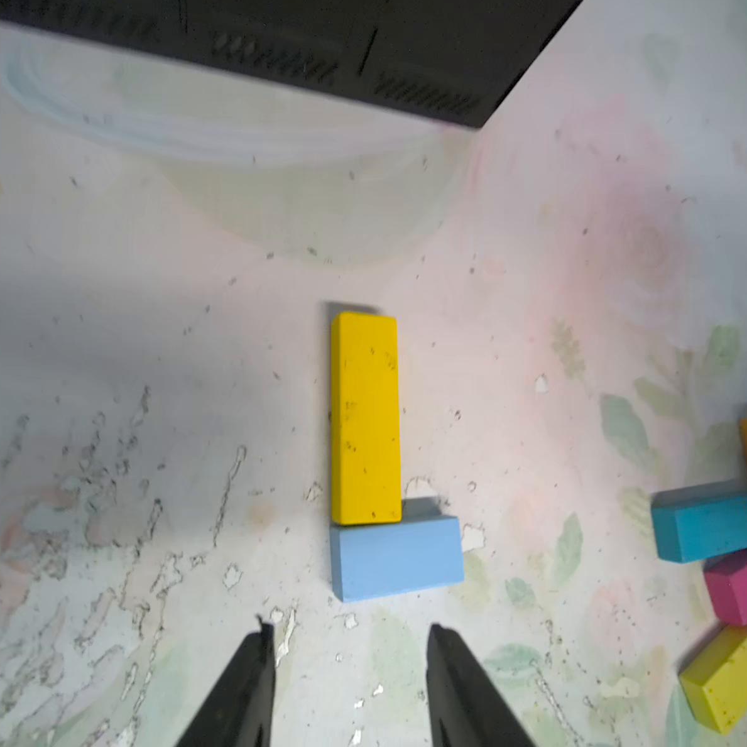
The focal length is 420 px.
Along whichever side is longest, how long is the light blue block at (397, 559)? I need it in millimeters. Roughly 61 mm.
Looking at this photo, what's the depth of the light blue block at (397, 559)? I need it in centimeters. Roughly 18.6 cm.
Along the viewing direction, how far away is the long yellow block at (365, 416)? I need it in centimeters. Roughly 19.2 cm.
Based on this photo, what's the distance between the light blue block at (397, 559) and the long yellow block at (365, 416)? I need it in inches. Roughly 2.4 in.
